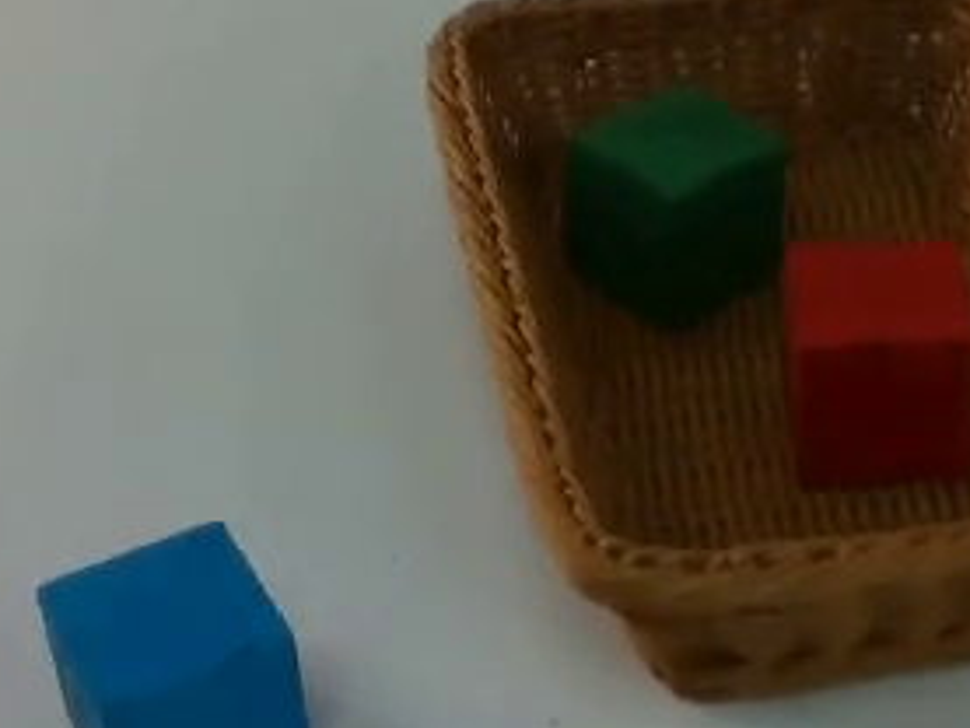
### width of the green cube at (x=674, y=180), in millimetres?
about 67 millimetres

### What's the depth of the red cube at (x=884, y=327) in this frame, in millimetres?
about 571 millimetres

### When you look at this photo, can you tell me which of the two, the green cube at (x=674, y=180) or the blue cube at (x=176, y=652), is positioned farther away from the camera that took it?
the green cube

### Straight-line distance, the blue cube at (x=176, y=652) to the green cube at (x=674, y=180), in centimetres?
about 21.8 centimetres

